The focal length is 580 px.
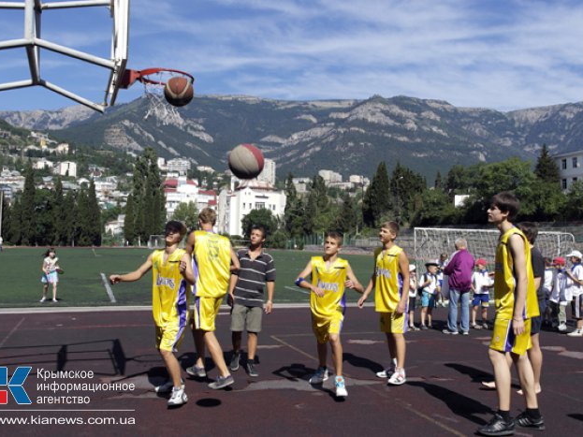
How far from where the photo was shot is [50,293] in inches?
756

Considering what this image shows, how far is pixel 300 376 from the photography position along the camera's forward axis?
788 cm

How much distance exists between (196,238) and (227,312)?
890 cm

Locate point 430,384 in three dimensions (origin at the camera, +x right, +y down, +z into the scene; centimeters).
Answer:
(184, 218, 756)

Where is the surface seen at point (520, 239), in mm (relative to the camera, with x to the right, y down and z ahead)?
(2238, 201, 5577)

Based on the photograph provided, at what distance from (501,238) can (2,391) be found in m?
5.89

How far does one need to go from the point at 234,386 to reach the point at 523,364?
3.52m

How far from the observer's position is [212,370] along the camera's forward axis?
826 centimetres

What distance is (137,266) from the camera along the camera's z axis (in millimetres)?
38170

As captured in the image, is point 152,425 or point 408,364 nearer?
point 152,425

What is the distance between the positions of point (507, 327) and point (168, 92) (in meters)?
5.76

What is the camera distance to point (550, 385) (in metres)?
7.54

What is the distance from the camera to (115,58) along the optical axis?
7.01 meters

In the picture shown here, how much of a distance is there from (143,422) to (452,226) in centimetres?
7174

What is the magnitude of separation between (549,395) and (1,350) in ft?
27.0

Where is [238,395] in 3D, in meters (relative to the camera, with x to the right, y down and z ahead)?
(-0.63, 2.10, 6.86)

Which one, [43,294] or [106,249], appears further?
[106,249]

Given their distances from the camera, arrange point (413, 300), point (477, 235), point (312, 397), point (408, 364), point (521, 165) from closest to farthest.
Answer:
point (312, 397)
point (408, 364)
point (413, 300)
point (477, 235)
point (521, 165)

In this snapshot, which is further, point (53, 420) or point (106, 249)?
point (106, 249)

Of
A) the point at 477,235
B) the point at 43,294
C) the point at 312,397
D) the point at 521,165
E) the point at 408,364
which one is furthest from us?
the point at 521,165

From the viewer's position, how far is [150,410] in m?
6.23

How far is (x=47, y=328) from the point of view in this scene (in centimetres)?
1196

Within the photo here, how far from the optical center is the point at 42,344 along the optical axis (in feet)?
32.9
